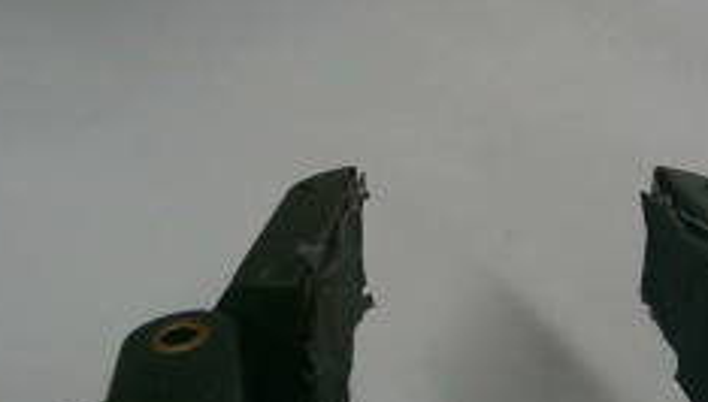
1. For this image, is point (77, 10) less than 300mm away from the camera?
yep
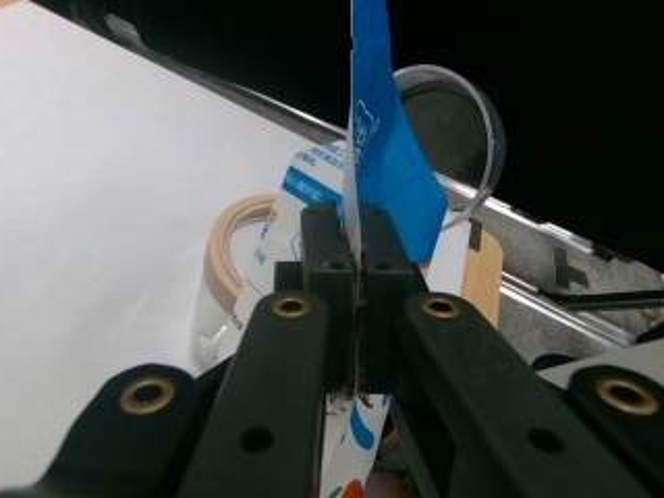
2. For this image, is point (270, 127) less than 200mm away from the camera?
nope
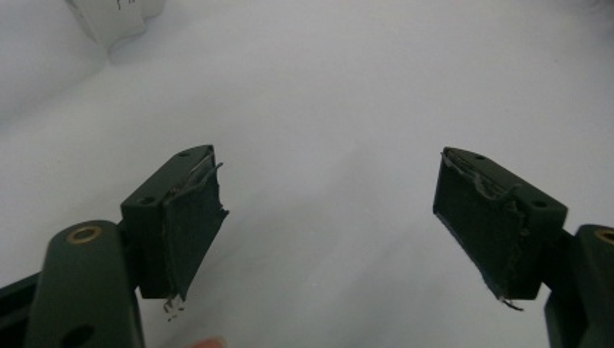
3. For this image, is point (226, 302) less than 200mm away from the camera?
yep
